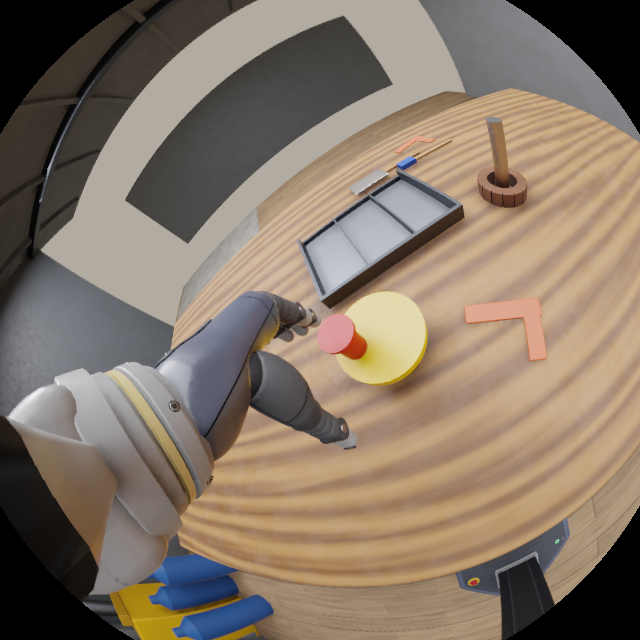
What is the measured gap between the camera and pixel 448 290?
0.319 m

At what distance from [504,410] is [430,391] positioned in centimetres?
11.4

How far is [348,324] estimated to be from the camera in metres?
0.257

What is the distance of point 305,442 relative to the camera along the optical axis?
1.159 ft

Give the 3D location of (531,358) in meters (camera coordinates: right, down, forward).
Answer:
(0.285, 0.052, 0.201)

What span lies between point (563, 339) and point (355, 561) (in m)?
0.457

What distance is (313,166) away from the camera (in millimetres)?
3098

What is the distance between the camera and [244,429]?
44.7cm

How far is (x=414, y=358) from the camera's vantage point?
0.252m

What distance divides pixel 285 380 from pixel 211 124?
7461mm

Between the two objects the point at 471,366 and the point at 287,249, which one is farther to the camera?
the point at 287,249

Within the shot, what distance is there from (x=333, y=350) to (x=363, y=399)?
0.427ft

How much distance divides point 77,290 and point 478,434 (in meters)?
4.193

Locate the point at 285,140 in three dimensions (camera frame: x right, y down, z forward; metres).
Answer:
(-1.034, -5.377, 5.110)

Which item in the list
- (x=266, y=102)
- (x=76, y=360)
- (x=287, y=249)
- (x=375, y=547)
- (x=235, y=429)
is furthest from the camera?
(x=266, y=102)

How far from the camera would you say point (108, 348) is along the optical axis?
2.092 m

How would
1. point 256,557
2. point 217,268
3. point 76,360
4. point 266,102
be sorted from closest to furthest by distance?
point 256,557
point 76,360
point 217,268
point 266,102

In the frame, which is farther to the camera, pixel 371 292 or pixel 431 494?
pixel 371 292

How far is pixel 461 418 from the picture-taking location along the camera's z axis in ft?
0.775

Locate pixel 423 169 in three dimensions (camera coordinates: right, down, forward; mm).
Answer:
(280, -408, 462)

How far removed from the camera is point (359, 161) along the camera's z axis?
65.8 cm

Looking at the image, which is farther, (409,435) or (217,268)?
(217,268)

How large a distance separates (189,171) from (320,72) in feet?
16.166
